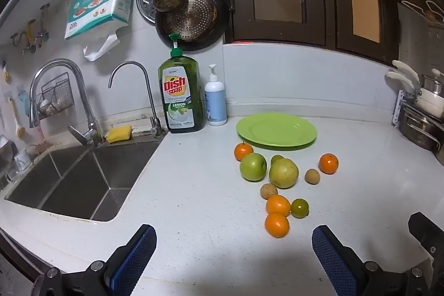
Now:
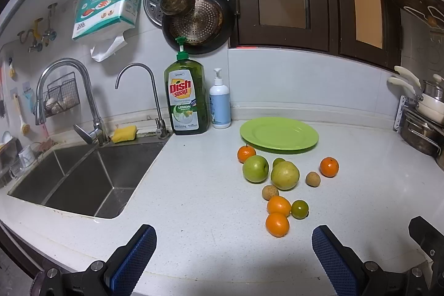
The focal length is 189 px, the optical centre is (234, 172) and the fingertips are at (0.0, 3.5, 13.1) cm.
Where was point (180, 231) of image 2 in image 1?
[177, 234]
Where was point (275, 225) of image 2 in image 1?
[275, 225]
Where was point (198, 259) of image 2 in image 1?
[195, 263]
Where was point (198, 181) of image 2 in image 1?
[194, 180]
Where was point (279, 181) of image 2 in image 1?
[278, 179]
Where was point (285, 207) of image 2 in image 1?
[284, 206]
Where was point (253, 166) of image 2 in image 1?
[251, 164]
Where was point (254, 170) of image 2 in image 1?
[252, 169]
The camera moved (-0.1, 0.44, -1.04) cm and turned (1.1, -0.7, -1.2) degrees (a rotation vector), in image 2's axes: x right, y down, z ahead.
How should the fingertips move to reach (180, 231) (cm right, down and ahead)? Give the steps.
Same point in image 1: (177, 234)
Lens distortion: small
Without the rotation = (177, 234) rotated by (-1.1, 0.7, 1.2) degrees = (178, 237)
Parallax in y = 237 − 231 = 6 px, too small to triangulate
Estimated depth ≈ 26.8 cm
Right of the camera ≈ -8.1 cm
Down from the camera ≈ 9.0 cm
From the fingertips = (right, down, depth) − fingertips = (-8.1, 9.0, 26.8) − (0.0, 3.5, 13.1) = (-8.1, 5.5, 13.7) cm
Would the fingertips close on that exact spot? no
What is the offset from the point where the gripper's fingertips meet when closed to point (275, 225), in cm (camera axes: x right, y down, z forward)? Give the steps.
Same point in image 1: (275, 225)
Lens distortion: small
Without the rotation = (275, 225) rotated by (-1.1, 0.7, 1.2) degrees = (276, 230)
Parallax in y = 230 − 225 = 5 px, too small to triangulate
Estimated depth ≈ 24.4 cm
Right of the camera ≈ 5.6 cm
Down from the camera ≈ 7.2 cm
From the fingertips = (right, down, depth) − fingertips = (5.6, 7.2, 24.4) − (0.0, 3.5, 13.1) = (5.6, 3.7, 11.3) cm
Would the fingertips close on that exact spot? no
